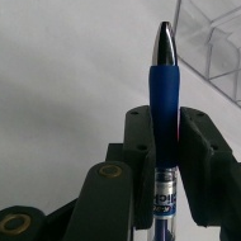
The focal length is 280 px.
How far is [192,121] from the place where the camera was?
0.095 m

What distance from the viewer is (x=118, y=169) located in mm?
74

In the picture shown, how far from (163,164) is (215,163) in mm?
27

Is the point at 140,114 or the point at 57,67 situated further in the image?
the point at 57,67

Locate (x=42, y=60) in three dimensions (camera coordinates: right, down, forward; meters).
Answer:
(-0.037, -0.029, 0.135)

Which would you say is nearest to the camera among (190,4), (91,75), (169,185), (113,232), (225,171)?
(113,232)

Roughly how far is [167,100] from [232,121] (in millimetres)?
155

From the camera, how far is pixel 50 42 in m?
0.139

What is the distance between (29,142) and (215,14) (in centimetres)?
16.1

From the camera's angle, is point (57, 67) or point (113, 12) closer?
point (57, 67)

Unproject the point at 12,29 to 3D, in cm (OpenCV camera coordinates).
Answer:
(-4.8, -4.1, 12.9)

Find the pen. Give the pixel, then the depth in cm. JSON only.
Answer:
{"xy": [165, 95], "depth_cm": 9.9}

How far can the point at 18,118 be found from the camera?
0.124 metres

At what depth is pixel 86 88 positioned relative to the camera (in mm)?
148

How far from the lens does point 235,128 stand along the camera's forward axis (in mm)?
233

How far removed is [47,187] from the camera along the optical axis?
126 millimetres

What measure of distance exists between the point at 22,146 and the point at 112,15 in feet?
0.307

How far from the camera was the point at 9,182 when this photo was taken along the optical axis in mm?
117
